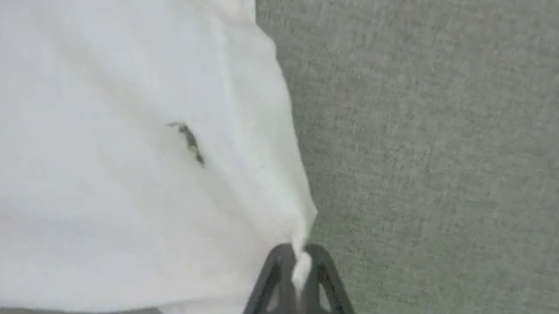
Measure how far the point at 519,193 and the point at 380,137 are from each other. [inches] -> 2.1 inches
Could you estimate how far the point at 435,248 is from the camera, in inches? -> 5.6 inches
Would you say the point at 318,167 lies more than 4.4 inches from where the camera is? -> Yes
